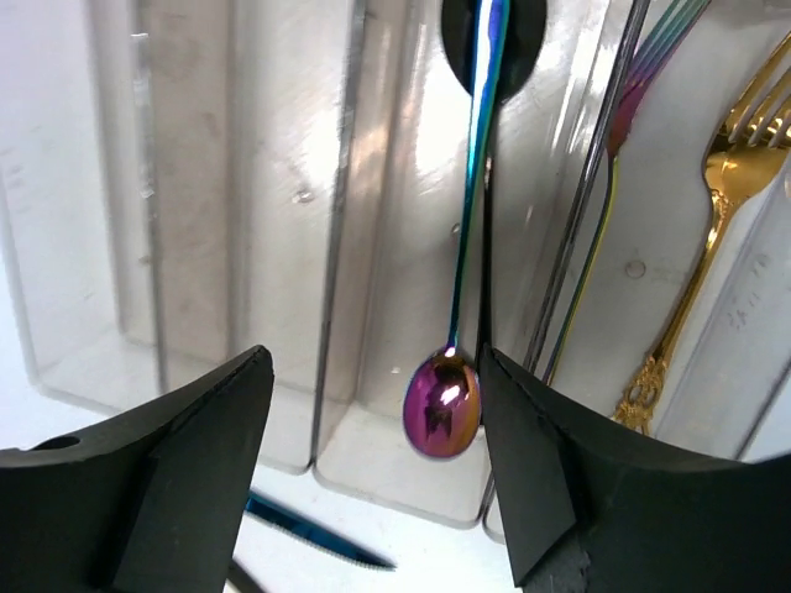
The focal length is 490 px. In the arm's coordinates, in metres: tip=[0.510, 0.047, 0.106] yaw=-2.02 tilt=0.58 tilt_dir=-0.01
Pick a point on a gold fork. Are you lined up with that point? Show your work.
Gold fork: at (738, 176)
Where the gripper would land: (435, 270)
Gap right in the image ≈ 0.118 m
Gap up in the image ≈ 0.050 m
Image right, in the arm's axes = (cos(yaw), sin(yaw)) = (cos(-2.02), sin(-2.02)) = (-0.434, -0.901)
Image up, in the arm's axes = (-sin(yaw), cos(yaw)) = (0.901, -0.434)
Move = gap right × image right + gap up × image up = 0.118 × (-0.434, -0.901) + 0.050 × (0.901, -0.434) = (-0.006, -0.128) m
Goal = tip + move = (0.510, 0.047) + (-0.006, -0.128) = (0.504, -0.081) m
Length of the move = √((-0.006)² + (-0.128)²) = 0.128 m
Lined up (within 0.02 m)? 0.128 ≥ 0.02, so no
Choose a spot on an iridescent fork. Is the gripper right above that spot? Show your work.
Iridescent fork: at (633, 99)
Where the gripper would land: (435, 270)
Gap right in the image ≈ 0.076 m
Gap up in the image ≈ 0.077 m
Image right, in the arm's axes = (cos(yaw), sin(yaw)) = (cos(-2.02), sin(-2.02)) = (-0.434, -0.901)
Image up, in the arm's axes = (-sin(yaw), cos(yaw)) = (0.901, -0.434)
Move = gap right × image right + gap up × image up = 0.076 × (-0.434, -0.901) + 0.077 × (0.901, -0.434) = (0.036, -0.102) m
Goal = tip + move = (0.510, 0.047) + (0.036, -0.102) = (0.546, -0.055) m
Length of the move = √(0.036² + (-0.102)²) = 0.108 m
Lined up (within 0.02 m)? 0.108 ≥ 0.02, so no
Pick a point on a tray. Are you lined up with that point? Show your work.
Tray: at (336, 247)
Where the gripper would land: (435, 270)
Gap right in the image ≈ -0.050 m
Gap up in the image ≈ 0.007 m
Image right, in the arm's axes = (cos(yaw), sin(yaw)) = (cos(-2.02), sin(-2.02)) = (-0.434, -0.901)
Image up, in the arm's axes = (-sin(yaw), cos(yaw)) = (0.901, -0.434)
Move = gap right × image right + gap up × image up = -0.050 × (-0.434, -0.901) + 0.007 × (0.901, -0.434) = (0.028, 0.042) m
Goal = tip + move = (0.510, 0.047) + (0.028, 0.042) = (0.538, 0.089) m
Length of the move = √(0.028² + 0.042²) = 0.050 m
Lined up (within 0.02 m)? 0.050 ≥ 0.02, so no
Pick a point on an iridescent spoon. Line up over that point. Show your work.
Iridescent spoon: at (441, 403)
Where the gripper would land: (435, 270)
Gap right in the image ≈ 0.011 m
Gap up in the image ≈ -0.056 m
Image right, in the arm's axes = (cos(yaw), sin(yaw)) = (cos(-2.02), sin(-2.02)) = (-0.434, -0.901)
Image up, in the arm's axes = (-sin(yaw), cos(yaw)) = (0.901, -0.434)
Move = gap right × image right + gap up × image up = 0.011 × (-0.434, -0.901) + (-0.056) × (0.901, -0.434) = (-0.055, 0.014) m
Goal = tip + move = (0.510, 0.047) + (-0.055, 0.014) = (0.455, 0.061) m
Length of the move = √((-0.055)² + 0.014²) = 0.057 m
Lined up to begin with (within 0.02 m)? 0.057 ≥ 0.02, so no
